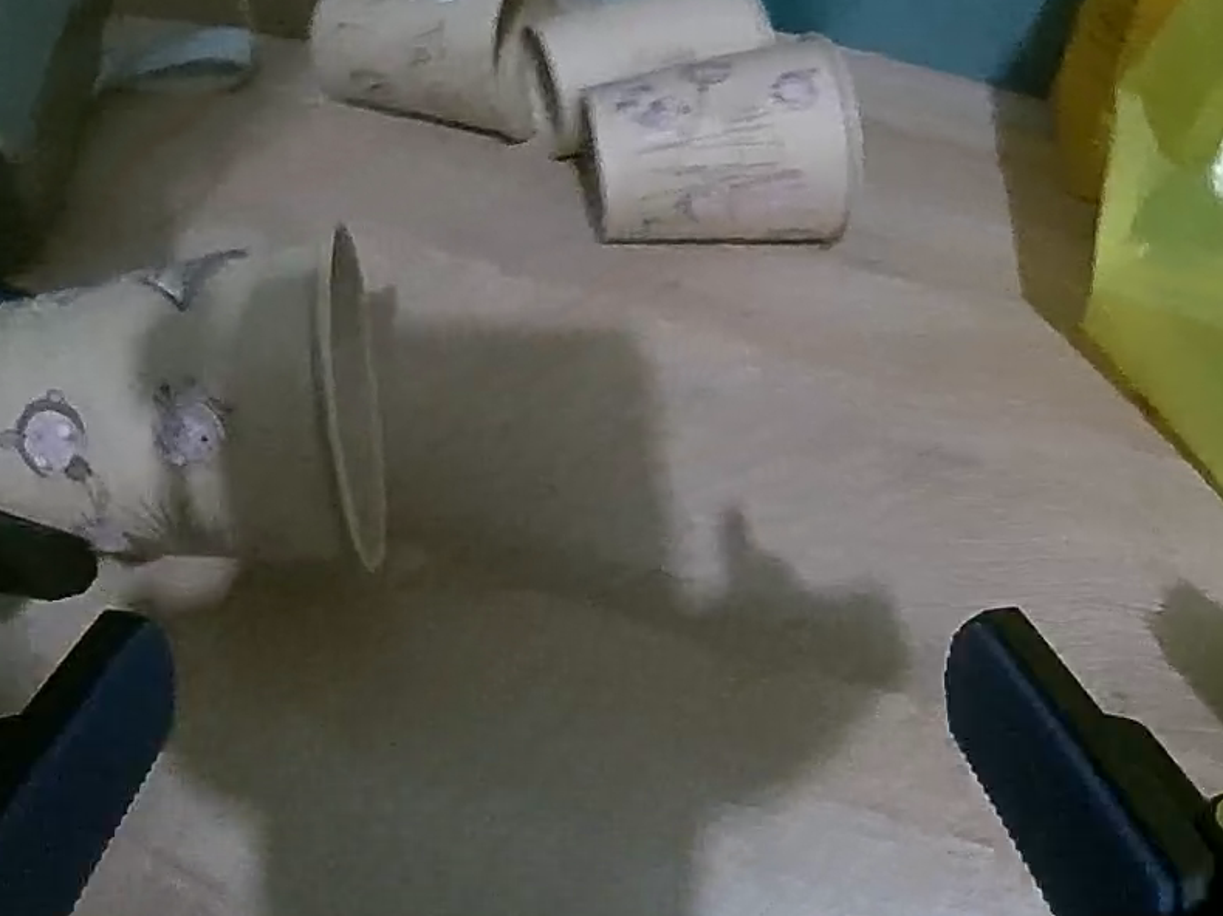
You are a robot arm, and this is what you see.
In reality, the brown paper cup @ <740, 147> is 6.0 cm wide.
The span of the brown paper cup @ <740, 147> along its longest direction is 8.6 cm.
